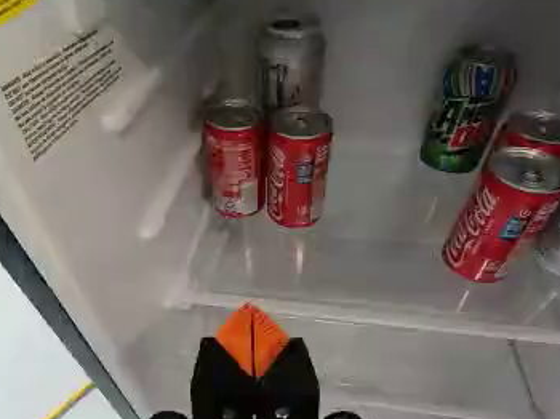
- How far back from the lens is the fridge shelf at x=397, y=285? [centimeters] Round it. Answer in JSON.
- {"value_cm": 53}
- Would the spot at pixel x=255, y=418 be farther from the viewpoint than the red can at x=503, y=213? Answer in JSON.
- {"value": false}
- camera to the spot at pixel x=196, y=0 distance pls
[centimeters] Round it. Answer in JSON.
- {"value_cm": 34}
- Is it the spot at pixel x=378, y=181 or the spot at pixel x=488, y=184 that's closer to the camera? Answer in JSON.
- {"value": "spot at pixel x=488, y=184"}
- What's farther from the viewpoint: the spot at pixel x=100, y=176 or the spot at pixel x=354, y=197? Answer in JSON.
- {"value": "spot at pixel x=354, y=197"}
